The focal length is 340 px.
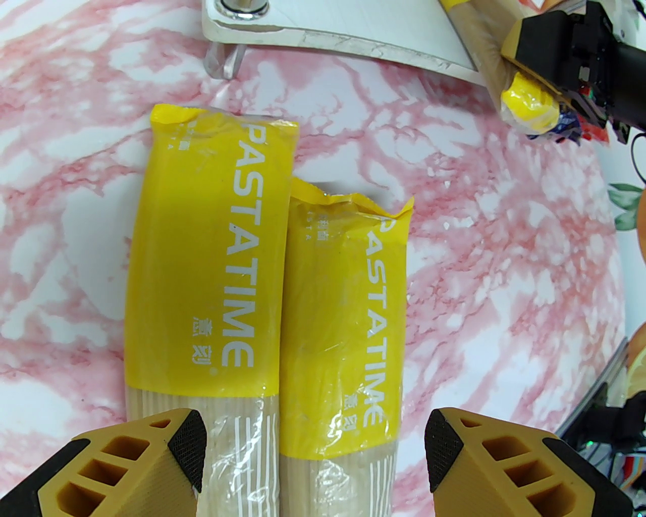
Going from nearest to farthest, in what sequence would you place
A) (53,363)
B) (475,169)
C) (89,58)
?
(53,363)
(89,58)
(475,169)

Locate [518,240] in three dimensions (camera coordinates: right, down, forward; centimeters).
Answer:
(20.8, -2.1, 29.7)

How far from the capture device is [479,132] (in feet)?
0.972

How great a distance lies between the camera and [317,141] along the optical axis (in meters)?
0.222

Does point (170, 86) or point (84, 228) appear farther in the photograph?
point (170, 86)

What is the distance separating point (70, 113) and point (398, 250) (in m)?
0.232

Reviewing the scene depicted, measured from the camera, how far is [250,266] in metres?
0.164

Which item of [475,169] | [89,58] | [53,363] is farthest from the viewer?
[475,169]

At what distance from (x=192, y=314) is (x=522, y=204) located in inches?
13.15

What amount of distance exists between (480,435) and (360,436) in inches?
4.72

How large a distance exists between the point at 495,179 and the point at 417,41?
0.167 meters

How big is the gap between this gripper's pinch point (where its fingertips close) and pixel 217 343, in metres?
0.073

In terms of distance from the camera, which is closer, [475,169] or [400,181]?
[400,181]

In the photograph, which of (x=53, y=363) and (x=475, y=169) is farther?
(x=475, y=169)

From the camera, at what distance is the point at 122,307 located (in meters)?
0.162

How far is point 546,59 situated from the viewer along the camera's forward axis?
14.1 cm

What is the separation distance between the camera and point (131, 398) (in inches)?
5.52

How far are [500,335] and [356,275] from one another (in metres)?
0.180

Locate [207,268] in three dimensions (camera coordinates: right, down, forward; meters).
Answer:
(-0.050, 0.004, 0.156)

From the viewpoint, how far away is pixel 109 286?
16.1 centimetres

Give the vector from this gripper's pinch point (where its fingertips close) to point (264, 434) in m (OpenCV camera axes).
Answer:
(-0.020, 0.043, 0.065)

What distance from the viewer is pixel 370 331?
184 mm

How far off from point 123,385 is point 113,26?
251 millimetres

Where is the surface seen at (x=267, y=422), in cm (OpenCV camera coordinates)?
(-2.3, 8.3, 15.9)

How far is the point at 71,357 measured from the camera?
0.477ft

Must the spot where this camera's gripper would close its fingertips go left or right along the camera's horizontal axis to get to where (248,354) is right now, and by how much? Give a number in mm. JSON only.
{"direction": "left", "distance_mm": 26}

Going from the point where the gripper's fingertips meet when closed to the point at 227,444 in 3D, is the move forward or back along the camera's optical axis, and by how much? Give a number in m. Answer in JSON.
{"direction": "forward", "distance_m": 0.055}
